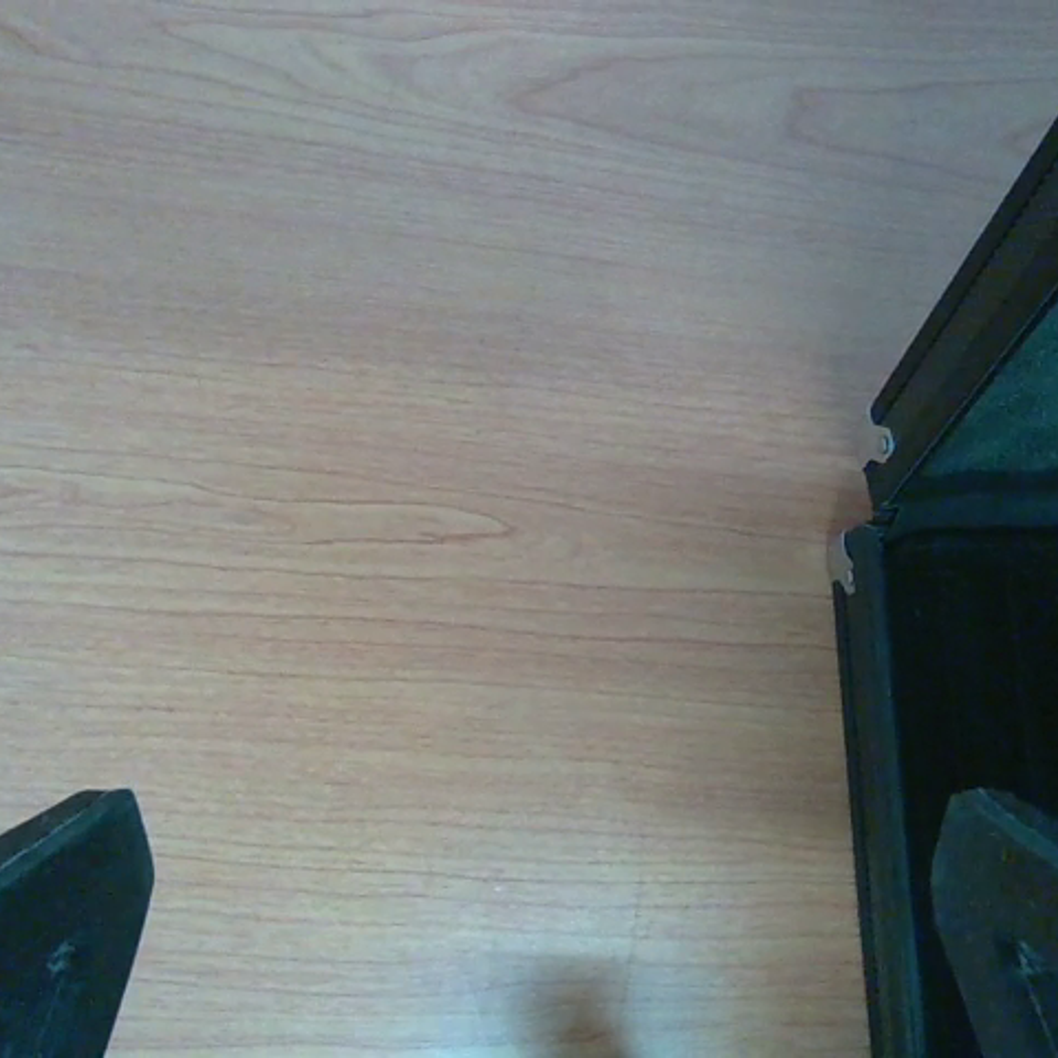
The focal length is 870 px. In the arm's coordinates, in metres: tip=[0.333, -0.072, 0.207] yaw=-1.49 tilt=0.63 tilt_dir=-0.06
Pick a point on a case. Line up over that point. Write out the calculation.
Case: at (1056, 472)
Spot straight below the gripper: (483, 749)
Error right in the image ≈ 0.176 m
Error up in the image ≈ 0.084 m
Image right, in the arm's axes = (cos(yaw), sin(yaw)) = (cos(-1.49), sin(-1.49)) = (0.081, -0.997)
Image up, in the arm's axes = (-sin(yaw), cos(yaw)) = (0.997, 0.081)
Move = error right × image right + error up × image up = 0.176 × (0.081, -0.997) + 0.084 × (0.997, 0.081) = (0.098, -0.169) m
New position = tip + move = (0.333, -0.072) + (0.098, -0.169) = (0.431, -0.241) m
Length of the move = √(0.098² + (-0.169)²) = 0.195 m
Lined up to begin with (within 0.02 m)? 0.195 ≥ 0.02, so no
